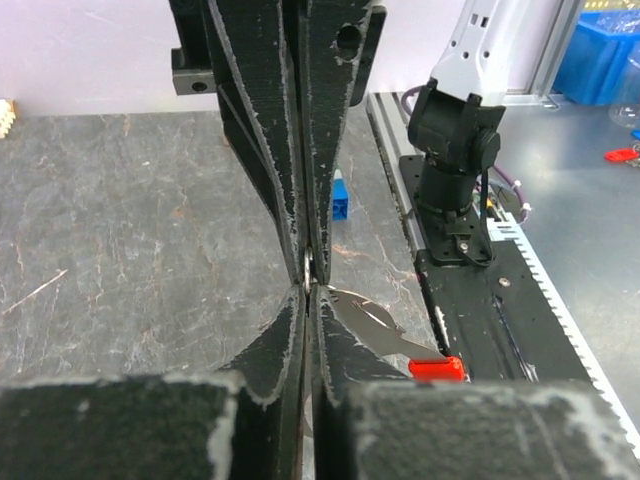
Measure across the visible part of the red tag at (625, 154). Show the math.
True size ≈ 5.2 cm
Endpoints: (604, 157), (639, 153)
Size in pixels = √((639 - 604)² + (157 - 153)²) = 35 px
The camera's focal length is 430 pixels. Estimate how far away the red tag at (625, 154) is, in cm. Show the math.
Depth = focal length · true size / size in pixels = 430 · 5.2 / 35 = 63.9 cm
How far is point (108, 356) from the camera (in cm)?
38.1
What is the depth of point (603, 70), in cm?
66.5
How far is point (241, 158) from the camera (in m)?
0.173
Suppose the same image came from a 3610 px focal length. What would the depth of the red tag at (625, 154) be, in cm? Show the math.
Depth = focal length · true size / size in pixels = 3610 · 5.2 / 35 = 536.3 cm
